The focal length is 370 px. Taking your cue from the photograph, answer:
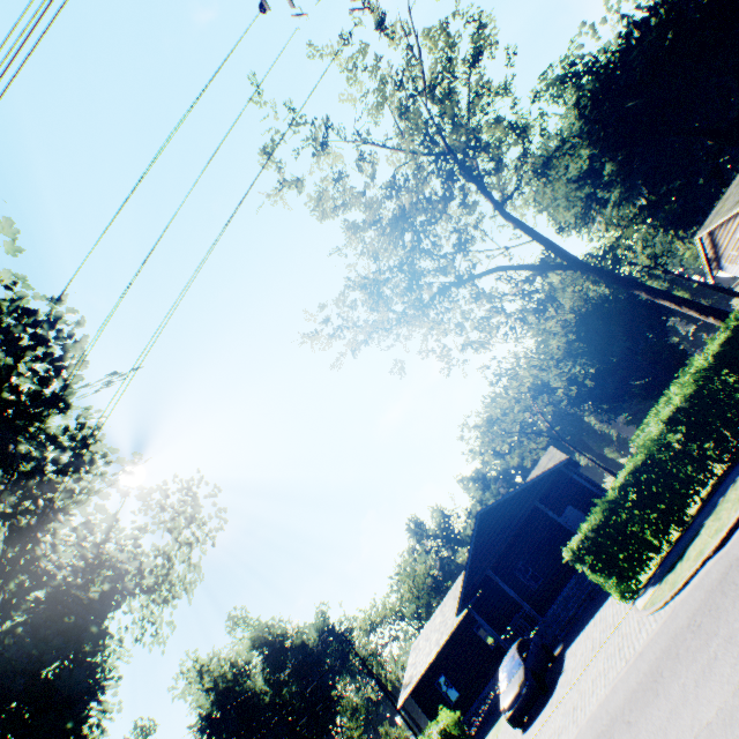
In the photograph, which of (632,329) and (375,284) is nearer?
(375,284)

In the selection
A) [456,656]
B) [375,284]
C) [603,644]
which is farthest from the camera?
[456,656]

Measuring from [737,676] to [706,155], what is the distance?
72702 mm

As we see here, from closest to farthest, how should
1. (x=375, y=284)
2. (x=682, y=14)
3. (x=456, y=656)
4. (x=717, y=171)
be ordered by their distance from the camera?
1. (x=375, y=284)
2. (x=456, y=656)
3. (x=682, y=14)
4. (x=717, y=171)

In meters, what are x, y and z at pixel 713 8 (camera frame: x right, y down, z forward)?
(36.34, -38.18, 39.09)

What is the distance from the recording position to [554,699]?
42.3 feet

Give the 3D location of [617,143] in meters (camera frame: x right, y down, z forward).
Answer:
(32.22, -29.36, 48.06)

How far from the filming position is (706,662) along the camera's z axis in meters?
6.07

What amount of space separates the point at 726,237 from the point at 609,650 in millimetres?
31840

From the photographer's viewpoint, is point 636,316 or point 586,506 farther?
point 636,316

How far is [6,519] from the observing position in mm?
7809

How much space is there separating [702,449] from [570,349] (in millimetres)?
42264

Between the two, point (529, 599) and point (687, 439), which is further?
point (529, 599)

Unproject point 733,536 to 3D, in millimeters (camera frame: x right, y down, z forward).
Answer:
(8211, 3761, 8328)

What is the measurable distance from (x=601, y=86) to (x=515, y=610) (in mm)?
63962

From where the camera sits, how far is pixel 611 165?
46.0 meters

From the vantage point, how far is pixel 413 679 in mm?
26516

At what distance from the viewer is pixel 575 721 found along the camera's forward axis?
9.60m

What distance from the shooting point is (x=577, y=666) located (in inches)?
508

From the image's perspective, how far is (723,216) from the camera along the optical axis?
1010 inches

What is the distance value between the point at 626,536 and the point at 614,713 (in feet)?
18.6

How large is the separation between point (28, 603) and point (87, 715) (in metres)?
3.28

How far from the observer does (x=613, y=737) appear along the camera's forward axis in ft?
23.8
